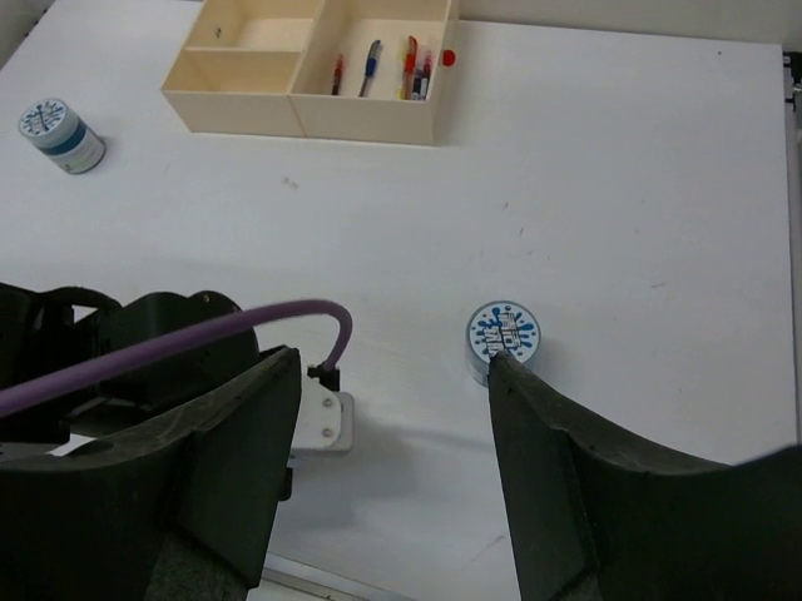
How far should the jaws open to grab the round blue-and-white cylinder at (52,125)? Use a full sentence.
The width of the round blue-and-white cylinder at (52,125) is 2.4 in.

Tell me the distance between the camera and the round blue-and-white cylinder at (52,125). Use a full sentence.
From the lens, the round blue-and-white cylinder at (52,125) is about 23.3 in away.

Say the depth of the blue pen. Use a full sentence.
The depth at the blue pen is 25.8 in.

